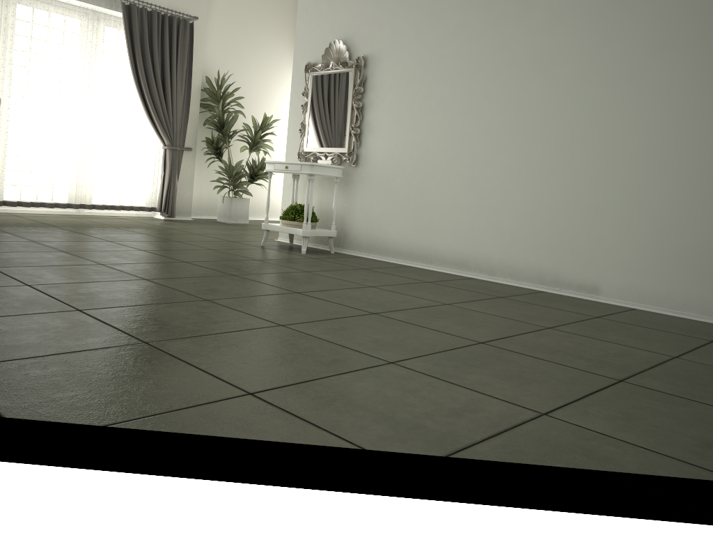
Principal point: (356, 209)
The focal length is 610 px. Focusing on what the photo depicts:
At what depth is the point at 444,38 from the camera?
5.06 meters

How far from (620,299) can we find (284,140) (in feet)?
22.0

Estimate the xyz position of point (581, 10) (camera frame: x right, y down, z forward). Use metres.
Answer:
(1.56, -1.37, 4.25)

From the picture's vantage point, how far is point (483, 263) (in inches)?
186

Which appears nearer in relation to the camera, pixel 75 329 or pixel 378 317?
pixel 75 329

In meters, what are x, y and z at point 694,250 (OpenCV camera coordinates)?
(2.04, 0.25, 3.71)

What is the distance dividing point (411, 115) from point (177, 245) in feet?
7.49

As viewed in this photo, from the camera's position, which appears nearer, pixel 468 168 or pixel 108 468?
pixel 108 468

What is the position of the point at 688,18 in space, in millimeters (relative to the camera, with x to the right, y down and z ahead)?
(2044, -1173, 3779)

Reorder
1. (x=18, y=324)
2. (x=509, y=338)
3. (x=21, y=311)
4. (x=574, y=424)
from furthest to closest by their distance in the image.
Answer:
(x=509, y=338)
(x=21, y=311)
(x=18, y=324)
(x=574, y=424)

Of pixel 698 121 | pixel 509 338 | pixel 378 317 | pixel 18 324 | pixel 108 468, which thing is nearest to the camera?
pixel 108 468

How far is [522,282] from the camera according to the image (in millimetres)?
4492

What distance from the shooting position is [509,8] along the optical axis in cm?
465

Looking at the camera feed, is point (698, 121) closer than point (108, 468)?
No

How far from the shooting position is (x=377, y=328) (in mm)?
2712

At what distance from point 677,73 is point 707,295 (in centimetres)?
137

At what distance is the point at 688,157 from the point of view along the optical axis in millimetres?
3753

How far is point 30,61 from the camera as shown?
6788 mm

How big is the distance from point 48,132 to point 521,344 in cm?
621

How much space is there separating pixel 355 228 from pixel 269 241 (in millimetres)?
1077

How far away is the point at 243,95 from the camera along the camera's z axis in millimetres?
9200

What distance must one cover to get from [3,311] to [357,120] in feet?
12.4

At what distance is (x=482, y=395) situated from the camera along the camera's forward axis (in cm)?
191
